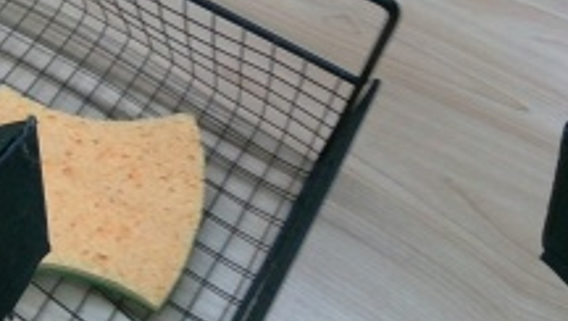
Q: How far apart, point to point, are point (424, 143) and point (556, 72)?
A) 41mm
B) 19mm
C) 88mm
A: C
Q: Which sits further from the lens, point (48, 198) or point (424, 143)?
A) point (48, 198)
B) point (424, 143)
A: B
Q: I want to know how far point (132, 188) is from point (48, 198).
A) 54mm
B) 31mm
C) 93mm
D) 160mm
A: B
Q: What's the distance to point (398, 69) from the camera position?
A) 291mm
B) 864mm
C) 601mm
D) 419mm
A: A
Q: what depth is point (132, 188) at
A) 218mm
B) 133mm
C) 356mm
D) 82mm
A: A
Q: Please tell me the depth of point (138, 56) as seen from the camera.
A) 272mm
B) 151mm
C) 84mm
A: A
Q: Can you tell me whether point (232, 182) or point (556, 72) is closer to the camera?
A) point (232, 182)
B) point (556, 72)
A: A
